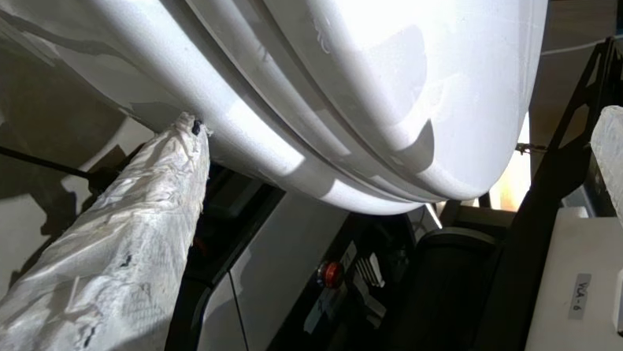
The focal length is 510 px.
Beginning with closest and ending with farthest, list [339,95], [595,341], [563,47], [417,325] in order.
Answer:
[339,95]
[595,341]
[417,325]
[563,47]

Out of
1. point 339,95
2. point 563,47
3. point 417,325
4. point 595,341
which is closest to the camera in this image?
point 339,95

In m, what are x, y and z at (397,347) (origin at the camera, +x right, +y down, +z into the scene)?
(0.073, 0.143, 0.429)

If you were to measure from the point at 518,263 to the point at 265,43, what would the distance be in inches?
13.84

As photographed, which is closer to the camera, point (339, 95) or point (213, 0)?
point (213, 0)

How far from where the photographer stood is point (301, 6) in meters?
0.10

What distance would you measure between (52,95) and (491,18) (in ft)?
1.46

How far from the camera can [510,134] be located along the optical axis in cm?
24.6

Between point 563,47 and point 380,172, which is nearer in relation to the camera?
point 380,172

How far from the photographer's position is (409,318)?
446 millimetres

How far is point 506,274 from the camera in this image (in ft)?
1.31

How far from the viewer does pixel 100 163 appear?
1.848 ft

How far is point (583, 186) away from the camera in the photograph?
426mm

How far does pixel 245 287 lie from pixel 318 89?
0.30 meters

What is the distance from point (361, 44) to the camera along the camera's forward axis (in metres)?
0.11

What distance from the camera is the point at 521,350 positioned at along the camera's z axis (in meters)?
0.35

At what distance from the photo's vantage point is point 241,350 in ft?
1.34

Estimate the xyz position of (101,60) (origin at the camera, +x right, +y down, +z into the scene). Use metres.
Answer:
(-0.050, -0.028, 0.126)

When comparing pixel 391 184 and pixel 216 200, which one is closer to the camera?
pixel 391 184

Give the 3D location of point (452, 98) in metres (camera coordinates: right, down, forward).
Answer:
(0.049, -0.026, 0.171)

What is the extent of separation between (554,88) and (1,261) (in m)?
1.08

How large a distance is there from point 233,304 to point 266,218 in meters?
0.07

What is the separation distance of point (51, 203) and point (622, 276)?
509mm
